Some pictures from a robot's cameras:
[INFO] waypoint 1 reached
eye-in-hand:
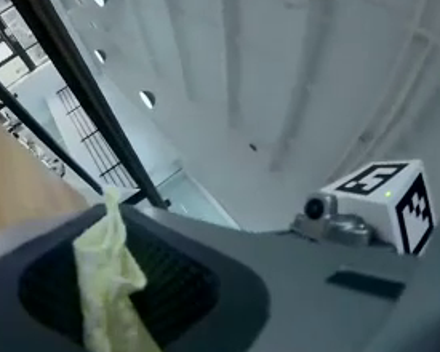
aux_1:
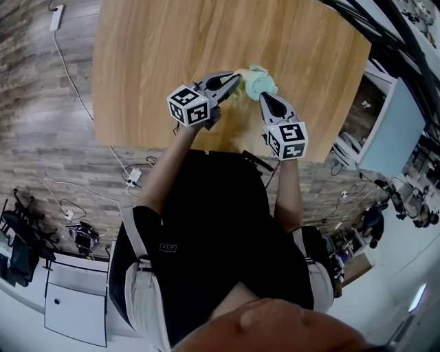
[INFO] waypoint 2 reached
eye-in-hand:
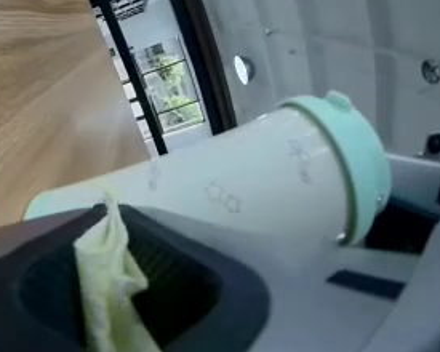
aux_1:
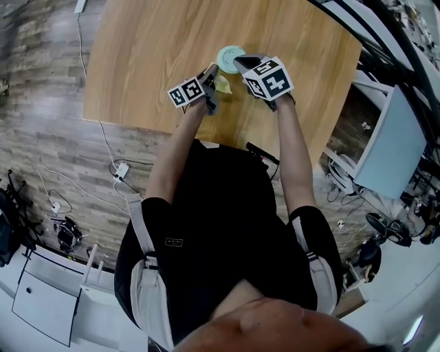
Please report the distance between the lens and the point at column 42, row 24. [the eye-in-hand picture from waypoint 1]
14 inches
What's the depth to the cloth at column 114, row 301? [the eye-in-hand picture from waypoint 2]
4 inches
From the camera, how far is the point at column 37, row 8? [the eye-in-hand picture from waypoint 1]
13 inches
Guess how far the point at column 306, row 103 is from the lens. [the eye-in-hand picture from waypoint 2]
5 inches
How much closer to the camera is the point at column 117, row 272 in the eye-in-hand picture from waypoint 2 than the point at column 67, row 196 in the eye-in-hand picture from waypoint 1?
21 inches
